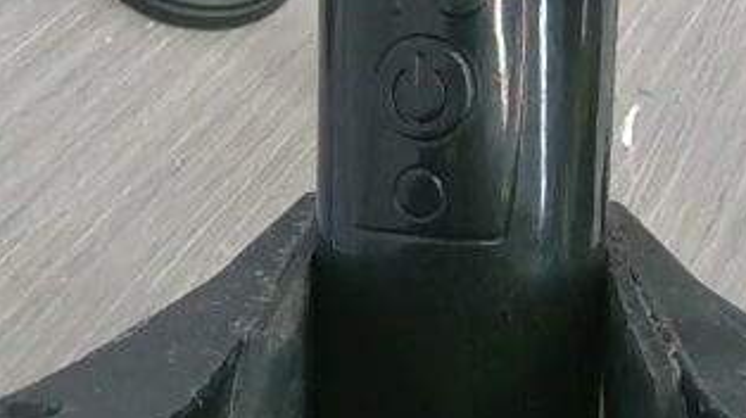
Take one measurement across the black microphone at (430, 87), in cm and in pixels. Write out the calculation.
Real size ≈ 3.2 cm
Opposite edges: (321, 89), (611, 85)
Size in pixels = √((611 − 321)² + (89 − 85)²) = 290 px
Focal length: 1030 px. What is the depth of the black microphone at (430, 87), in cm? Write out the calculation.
Distance from the camera = focal length × real size / size in pixels = 1030 × 3.2 / 290 = 11.4 cm
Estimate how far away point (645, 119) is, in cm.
57.2
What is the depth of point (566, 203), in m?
0.110
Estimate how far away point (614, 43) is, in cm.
11.6
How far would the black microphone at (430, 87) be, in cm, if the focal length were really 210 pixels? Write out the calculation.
Distance from the camera = focal length × real size / size in pixels = 210 × 3.2 / 290 = 2.3 cm
